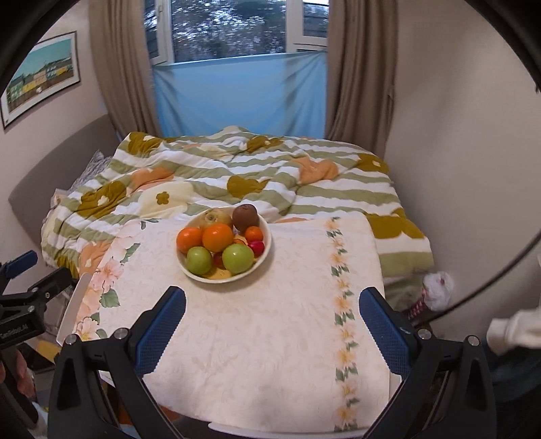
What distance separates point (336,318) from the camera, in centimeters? The distance between the lens and point (336,318) is 32.3 cm.
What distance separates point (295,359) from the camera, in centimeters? The distance between the lens and point (295,359) is 27.9 cm.
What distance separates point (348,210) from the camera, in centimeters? The distance between the lens and point (348,210) is 74.2 cm.
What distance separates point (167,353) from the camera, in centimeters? The distance between the lens and point (167,353) is 27.7 cm.
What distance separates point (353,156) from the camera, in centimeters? The distance between the lens and point (353,156) is 103.7 cm.
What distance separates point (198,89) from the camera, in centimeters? The distance between the lens and point (198,89) is 123.8 cm.
